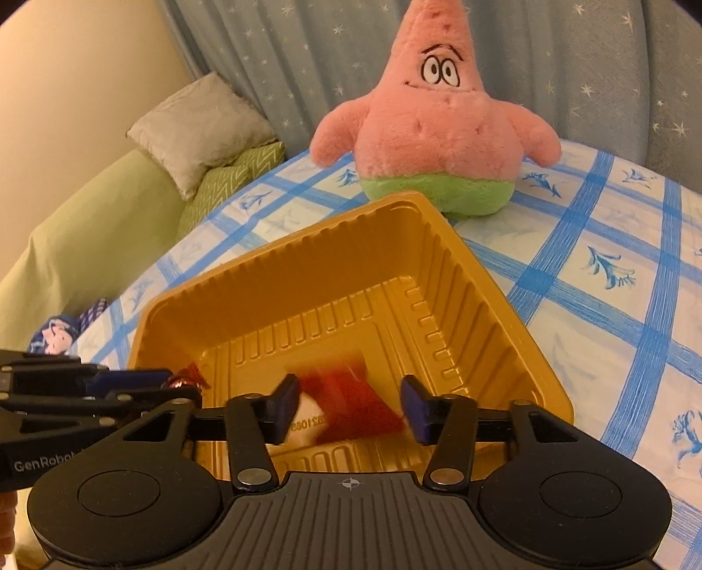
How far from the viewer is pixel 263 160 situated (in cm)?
90.9

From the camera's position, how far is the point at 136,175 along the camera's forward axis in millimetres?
959

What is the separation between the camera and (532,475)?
0.053m

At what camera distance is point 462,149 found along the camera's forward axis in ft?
0.761

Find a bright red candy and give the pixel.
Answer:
[351,394]

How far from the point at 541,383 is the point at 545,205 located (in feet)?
0.837

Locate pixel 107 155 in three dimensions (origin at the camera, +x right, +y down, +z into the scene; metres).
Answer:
(-1.015, -0.618, 0.985)

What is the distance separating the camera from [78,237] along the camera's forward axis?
0.872 m

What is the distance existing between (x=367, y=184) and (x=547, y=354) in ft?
0.721

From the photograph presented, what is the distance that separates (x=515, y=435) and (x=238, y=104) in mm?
1317

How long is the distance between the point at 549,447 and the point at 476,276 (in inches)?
5.21

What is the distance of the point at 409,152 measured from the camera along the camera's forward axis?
0.248 m

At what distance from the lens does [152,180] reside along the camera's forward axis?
0.990m

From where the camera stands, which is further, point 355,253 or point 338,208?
point 338,208

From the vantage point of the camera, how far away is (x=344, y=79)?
691mm

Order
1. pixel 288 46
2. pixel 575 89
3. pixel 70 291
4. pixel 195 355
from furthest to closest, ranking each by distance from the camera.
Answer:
pixel 70 291 > pixel 288 46 > pixel 575 89 > pixel 195 355

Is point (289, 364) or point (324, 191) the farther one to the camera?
point (324, 191)

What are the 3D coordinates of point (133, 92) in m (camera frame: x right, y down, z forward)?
(-0.935, -0.909, 0.961)
